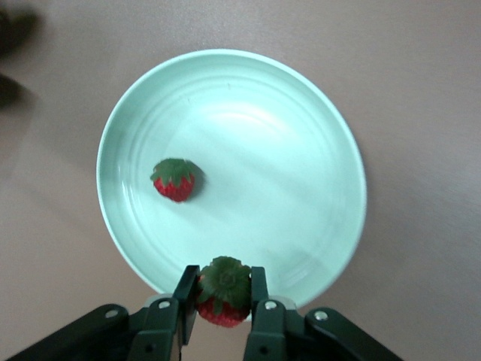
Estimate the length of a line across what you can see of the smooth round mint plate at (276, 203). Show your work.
Physical span ≈ 19.5 cm
Edges: (98, 161), (365, 188)
Span in pixels = √((365 − 98)² + (188 − 161)²) = 268 px
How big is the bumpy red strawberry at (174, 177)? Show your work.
Physical span ≈ 3.0 cm
Edges: (154, 170), (193, 185)
Span in pixels = √((193 − 154)² + (185 − 170)²) = 42 px
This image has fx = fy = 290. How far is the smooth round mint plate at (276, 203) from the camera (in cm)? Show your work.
Distance = focal length × physical span / span in pixels = 290 × 19.5 / 268 = 21.1 cm
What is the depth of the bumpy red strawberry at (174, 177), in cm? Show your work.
Distance = focal length × physical span / span in pixels = 290 × 3.0 / 42 = 20.7 cm
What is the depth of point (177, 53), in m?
0.216
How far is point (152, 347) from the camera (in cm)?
8.6
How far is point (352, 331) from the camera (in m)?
0.101
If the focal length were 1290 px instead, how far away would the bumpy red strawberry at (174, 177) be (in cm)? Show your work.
Distance = focal length × physical span / span in pixels = 1290 × 3.0 / 42 = 92.1 cm
